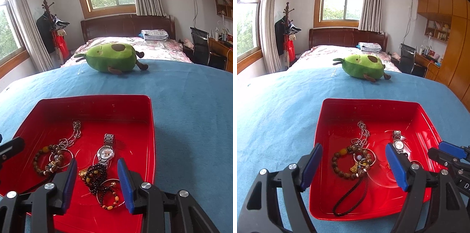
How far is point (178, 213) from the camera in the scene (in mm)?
54

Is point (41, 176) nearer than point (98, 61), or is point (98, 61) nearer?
point (41, 176)

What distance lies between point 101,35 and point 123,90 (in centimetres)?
236.1

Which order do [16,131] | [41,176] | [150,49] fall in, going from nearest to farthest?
[41,176] < [16,131] < [150,49]

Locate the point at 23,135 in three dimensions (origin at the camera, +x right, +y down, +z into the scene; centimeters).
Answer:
(-19.0, 3.7, 21.7)

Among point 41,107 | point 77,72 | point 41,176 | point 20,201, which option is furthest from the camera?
point 77,72

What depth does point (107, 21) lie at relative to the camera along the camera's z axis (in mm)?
1964

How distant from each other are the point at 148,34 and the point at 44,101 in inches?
81.94

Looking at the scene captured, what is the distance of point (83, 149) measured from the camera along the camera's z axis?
0.24 metres

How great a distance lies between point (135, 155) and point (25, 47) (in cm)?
211.7

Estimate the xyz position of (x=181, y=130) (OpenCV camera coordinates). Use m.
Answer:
(0.135, 0.025, 0.245)

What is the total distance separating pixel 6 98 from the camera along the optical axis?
484 mm

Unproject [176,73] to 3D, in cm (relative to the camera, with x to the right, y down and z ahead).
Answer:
(21.5, -15.3, 41.2)

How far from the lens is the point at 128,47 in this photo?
1.351 ft

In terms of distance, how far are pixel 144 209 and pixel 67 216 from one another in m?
0.16

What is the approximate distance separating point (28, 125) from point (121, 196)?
0.23m

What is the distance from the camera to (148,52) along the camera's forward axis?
4.990 feet

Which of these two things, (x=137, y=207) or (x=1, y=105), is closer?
(x=137, y=207)

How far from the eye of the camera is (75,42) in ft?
7.52

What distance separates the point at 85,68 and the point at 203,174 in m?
0.54

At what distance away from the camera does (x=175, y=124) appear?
257 millimetres

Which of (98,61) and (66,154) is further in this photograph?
(98,61)

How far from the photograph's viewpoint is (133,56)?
1.338ft
